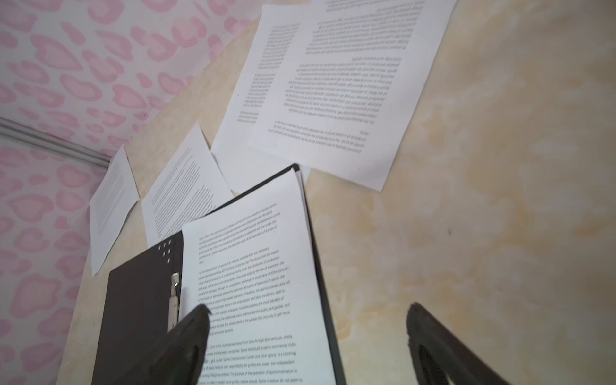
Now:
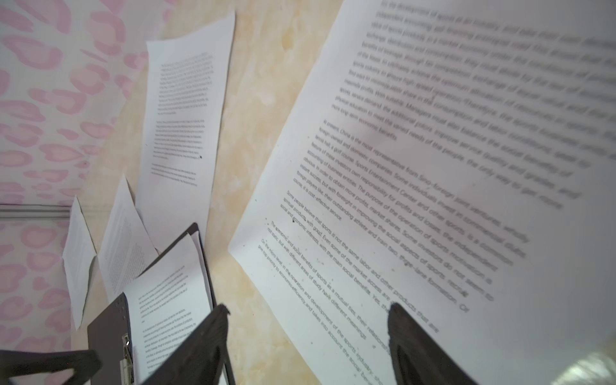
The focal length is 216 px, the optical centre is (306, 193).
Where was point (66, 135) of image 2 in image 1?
[142, 81]
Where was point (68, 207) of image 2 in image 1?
[108, 157]
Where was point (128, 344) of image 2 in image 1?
[177, 284]
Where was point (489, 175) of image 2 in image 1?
out of view
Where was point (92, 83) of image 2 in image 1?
[188, 36]
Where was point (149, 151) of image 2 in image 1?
[239, 101]
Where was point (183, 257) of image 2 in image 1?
[275, 195]
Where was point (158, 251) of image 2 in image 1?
[234, 193]
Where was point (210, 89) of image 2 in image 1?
[335, 45]
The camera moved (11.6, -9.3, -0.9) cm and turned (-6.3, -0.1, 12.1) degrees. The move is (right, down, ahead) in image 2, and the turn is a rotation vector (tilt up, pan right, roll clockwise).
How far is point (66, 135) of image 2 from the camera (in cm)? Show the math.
Same point in image 1: (142, 81)
Lens distortion: small, but non-square pixels can throw off triangulation
Depth ≈ 50.5 cm
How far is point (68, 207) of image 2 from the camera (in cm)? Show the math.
Same point in image 1: (108, 157)
Lens distortion: small
With the camera's turn undone = (108, 157) rotated by (6.3, 0.1, -12.1) degrees = (100, 176)
Parallax in x = 100 - 68 = 32 px
Pixels from centre = 100 - 306 = -206 px
Depth = (focal length · move right - pixels from centre · move ahead) / parallax = (216 · 11.6 - (-206) · (-0.9)) / 32 = (2505.6 - 185.4) / 32 = 2320.2 / 32 = 72.5 cm
